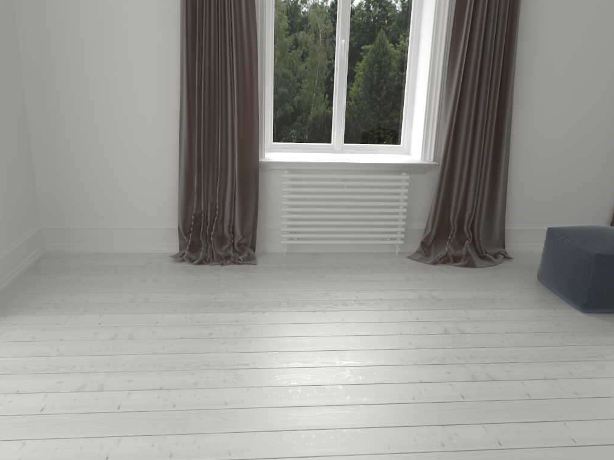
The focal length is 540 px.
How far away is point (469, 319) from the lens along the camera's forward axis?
9.60 feet

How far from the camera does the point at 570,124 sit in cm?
383

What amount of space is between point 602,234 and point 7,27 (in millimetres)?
3719

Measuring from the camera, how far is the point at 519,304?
10.3 ft

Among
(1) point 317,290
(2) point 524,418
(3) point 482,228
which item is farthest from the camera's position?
(3) point 482,228

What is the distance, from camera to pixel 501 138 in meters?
3.68

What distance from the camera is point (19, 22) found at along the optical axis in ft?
10.9

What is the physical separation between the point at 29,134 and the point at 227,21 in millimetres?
1497

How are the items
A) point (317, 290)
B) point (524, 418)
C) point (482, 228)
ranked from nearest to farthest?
1. point (524, 418)
2. point (317, 290)
3. point (482, 228)

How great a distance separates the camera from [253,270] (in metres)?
3.53

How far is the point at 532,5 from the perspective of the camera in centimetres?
357

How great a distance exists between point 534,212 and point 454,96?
3.77ft

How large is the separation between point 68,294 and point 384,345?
1816 millimetres

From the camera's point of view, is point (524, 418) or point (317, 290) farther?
point (317, 290)

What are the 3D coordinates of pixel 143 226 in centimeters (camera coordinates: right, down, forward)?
(-115, -3, 375)

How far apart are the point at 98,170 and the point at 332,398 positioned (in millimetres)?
2352

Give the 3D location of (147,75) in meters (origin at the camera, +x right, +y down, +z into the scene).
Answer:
(-1.04, -1.00, 3.47)

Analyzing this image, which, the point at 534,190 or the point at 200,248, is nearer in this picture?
the point at 200,248

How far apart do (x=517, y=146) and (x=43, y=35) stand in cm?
325

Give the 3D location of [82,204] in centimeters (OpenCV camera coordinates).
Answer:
(-154, -18, 367)

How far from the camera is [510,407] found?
2160 mm

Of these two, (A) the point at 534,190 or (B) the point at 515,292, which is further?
(A) the point at 534,190

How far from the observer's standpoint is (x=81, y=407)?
2.07 meters
